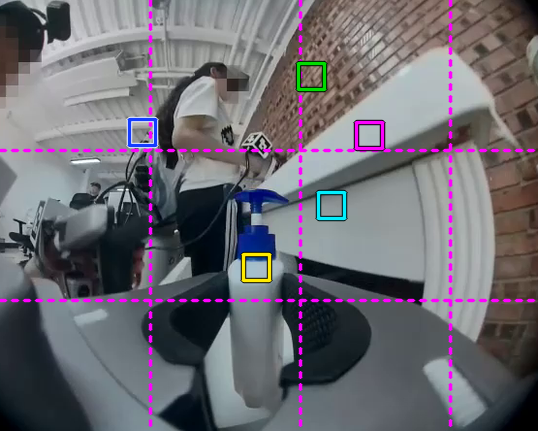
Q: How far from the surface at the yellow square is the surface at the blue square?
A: 151.6 inches
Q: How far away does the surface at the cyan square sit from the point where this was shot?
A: 7.0 inches
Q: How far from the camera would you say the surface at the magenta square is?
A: 3.6 inches
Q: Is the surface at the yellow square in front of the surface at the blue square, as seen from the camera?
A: Yes
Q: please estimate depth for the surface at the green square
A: 29.5 inches
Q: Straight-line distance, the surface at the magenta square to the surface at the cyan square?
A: 3.9 inches
